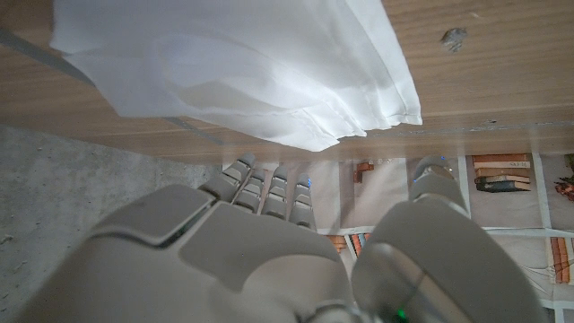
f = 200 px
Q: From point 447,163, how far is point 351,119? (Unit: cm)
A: 48.7
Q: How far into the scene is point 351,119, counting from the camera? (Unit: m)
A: 0.220
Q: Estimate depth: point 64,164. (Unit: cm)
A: 33.1
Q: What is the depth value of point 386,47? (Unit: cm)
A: 12.9
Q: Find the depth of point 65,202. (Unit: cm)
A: 33.4
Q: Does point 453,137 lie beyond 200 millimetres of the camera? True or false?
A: true
